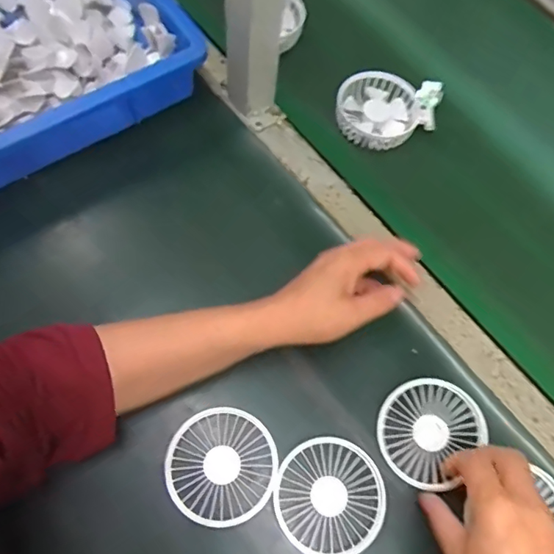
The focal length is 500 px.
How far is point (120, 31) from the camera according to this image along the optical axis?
1.790ft

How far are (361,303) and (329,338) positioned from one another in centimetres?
3.8

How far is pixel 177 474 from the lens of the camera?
406 mm

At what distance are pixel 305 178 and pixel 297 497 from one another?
308mm

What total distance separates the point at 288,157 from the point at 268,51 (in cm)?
10.8

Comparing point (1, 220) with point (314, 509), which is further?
point (1, 220)

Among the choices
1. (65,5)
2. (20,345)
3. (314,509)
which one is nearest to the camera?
(20,345)

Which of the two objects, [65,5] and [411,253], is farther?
[65,5]

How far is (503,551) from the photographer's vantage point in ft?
1.032

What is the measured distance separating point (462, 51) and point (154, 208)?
0.478 meters

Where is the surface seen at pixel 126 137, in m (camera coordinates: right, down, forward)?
(-0.156, -0.145, 0.521)

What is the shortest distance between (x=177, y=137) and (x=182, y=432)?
0.302 metres

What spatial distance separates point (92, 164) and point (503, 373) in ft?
1.467

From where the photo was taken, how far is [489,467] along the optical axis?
0.355m

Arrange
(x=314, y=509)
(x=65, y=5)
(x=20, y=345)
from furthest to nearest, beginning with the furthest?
(x=65, y=5) → (x=314, y=509) → (x=20, y=345)

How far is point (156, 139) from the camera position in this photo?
0.530 metres

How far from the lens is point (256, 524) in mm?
394

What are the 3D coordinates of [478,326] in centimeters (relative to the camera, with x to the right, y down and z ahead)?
(19.1, 4.7, 47.5)

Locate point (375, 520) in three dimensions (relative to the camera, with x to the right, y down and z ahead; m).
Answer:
(0.079, 0.195, 0.401)

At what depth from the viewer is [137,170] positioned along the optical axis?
524mm

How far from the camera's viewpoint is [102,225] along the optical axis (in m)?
0.538

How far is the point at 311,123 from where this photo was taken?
552 mm
